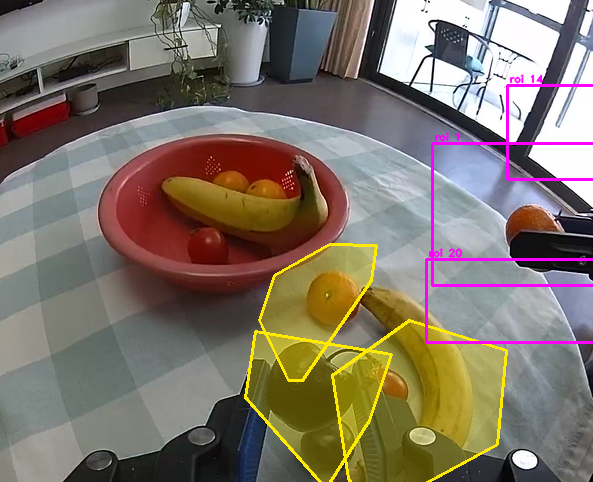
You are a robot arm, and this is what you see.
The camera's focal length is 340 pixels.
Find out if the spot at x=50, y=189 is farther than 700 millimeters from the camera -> no
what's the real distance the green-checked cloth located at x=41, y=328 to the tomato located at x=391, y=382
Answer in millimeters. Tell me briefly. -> Approximately 254 millimeters.
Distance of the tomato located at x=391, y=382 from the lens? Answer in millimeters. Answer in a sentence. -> It's about 186 millimeters away.
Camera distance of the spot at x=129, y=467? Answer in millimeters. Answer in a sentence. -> The depth is 62 millimeters.
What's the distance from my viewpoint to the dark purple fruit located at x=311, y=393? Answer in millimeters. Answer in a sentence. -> It's about 101 millimeters away.
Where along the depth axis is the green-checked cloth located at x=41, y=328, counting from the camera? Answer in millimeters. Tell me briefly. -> Somewhere near 203 millimeters.
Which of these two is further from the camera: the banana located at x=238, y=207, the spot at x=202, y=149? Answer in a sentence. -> The spot at x=202, y=149, it's more distant.
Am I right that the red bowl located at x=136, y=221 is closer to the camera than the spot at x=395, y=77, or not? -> yes
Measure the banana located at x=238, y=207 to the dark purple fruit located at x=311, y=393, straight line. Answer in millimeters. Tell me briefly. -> Approximately 197 millimeters.
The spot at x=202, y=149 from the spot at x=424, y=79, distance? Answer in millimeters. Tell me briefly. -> Approximately 2746 millimeters.
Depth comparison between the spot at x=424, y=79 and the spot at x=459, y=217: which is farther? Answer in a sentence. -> The spot at x=424, y=79 is the farther one.
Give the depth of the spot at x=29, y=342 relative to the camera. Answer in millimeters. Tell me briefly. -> Looks like 192 millimeters.
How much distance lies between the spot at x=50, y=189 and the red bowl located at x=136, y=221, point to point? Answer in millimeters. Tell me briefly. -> Estimated: 179 millimeters.
